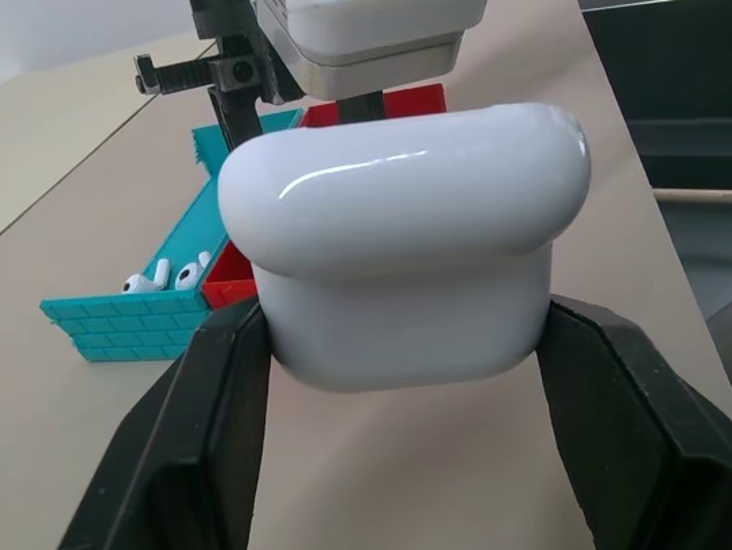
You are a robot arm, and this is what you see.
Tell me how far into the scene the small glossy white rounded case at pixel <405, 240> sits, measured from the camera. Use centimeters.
Roughly 7.1 cm.

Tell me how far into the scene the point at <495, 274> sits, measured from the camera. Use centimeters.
Roughly 8.3 cm.

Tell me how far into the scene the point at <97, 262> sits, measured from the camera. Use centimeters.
Roughly 27.0 cm.

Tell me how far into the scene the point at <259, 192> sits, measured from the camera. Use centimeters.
Roughly 6.9 cm.

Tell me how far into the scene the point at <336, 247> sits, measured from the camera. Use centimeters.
Roughly 7.1 cm.

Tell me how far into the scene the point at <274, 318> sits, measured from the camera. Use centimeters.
Roughly 8.7 cm.

